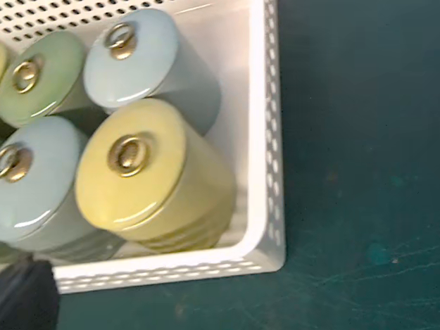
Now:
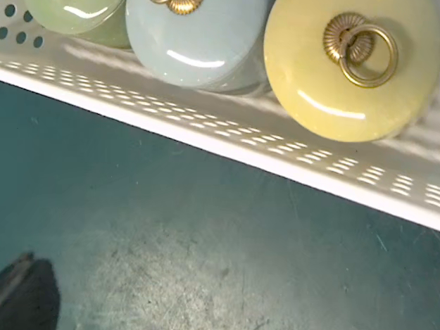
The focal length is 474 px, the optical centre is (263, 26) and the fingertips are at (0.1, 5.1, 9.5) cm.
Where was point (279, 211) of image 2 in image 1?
out of view
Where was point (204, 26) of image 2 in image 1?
[33, 186]
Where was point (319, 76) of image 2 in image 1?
[105, 184]
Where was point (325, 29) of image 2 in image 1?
[109, 153]
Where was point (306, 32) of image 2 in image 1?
[97, 160]
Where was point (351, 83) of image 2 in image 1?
[123, 177]
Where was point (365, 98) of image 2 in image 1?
[133, 186]
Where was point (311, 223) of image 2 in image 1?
out of view
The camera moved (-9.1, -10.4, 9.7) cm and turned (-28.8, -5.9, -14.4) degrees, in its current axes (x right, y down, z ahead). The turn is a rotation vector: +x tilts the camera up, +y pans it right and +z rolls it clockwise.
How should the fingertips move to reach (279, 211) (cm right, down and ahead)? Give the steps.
In image 1: out of view, so can't triangulate
Depth by eye ≈ 29.4 cm
Right of the camera ≈ 1.0 cm
Down from the camera ≈ 10.7 cm
Offset = (right, down, depth) - fingertips = (1.0, 10.7, 29.4) - (0.1, 5.1, 9.5) = (0.9, 5.6, 19.9) cm
Between the fingers? no
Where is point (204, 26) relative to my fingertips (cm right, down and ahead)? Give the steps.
In image 1: (33, 186)
Lens distortion: small, but non-square pixels can throw off triangulation
Depth by eye ≈ 23.1 cm
Right of the camera = (x - centre x) · depth / focal length = (204 - 263) · 23.1 / 474 = -2.9 cm
Down from the camera = (y - centre y) · depth / focal length = (26 - 26) · 23.1 / 474 = 0.0 cm
Offset = (right, down, depth) - fingertips = (-2.9, 0.0, 23.1) - (0.1, 5.1, 9.5) = (-3.0, -5.1, 13.6) cm
Between the fingers? no
